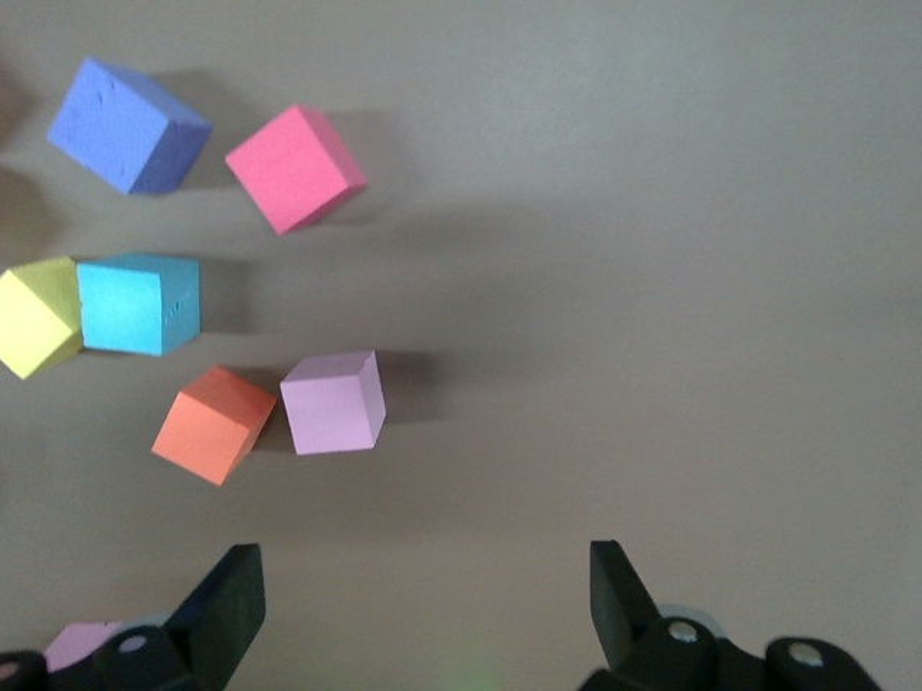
Tell me the width of the pink cube at [332, 395] in the real world. I'd put it at 7.3 centimetres.
I want to know how far the pink cube at [332, 395] is from the orange cube at [216, 418]. My estimate is 9.1 centimetres.
